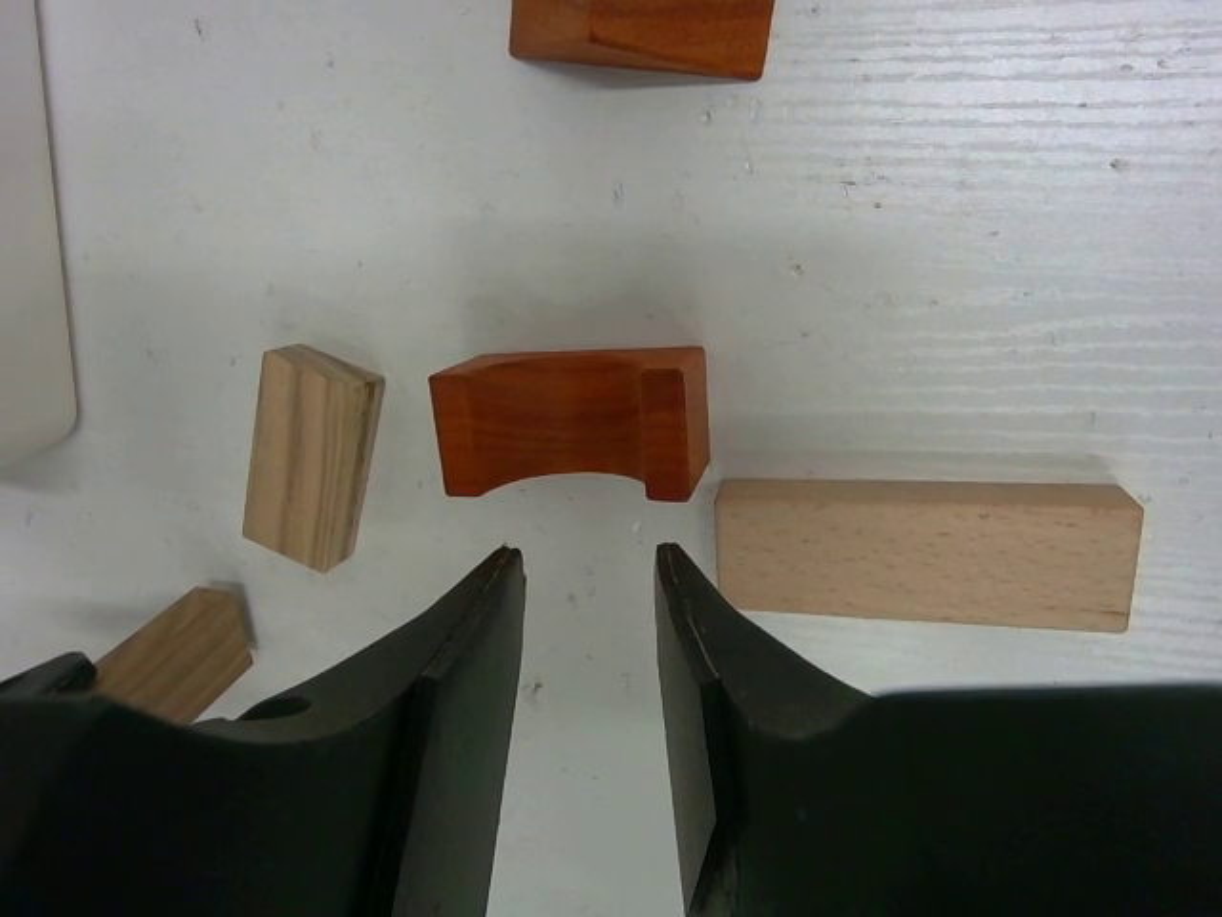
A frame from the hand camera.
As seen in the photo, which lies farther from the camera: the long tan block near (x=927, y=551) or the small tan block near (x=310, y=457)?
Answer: For the long tan block near (x=927, y=551) versus the small tan block near (x=310, y=457), the deeper object is the small tan block.
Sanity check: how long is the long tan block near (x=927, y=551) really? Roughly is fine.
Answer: The length of the long tan block near (x=927, y=551) is about 4 inches.
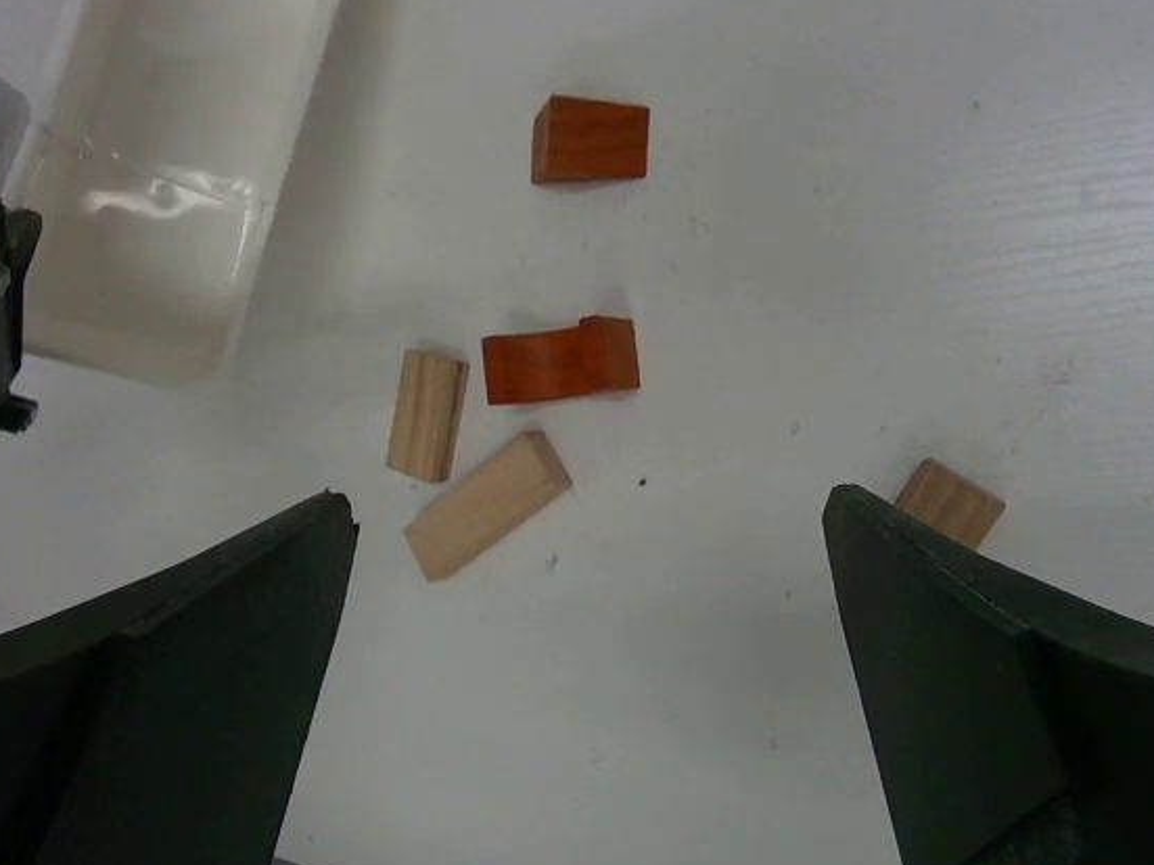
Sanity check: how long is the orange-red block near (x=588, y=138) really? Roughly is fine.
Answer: The length of the orange-red block near (x=588, y=138) is about 2 inches.
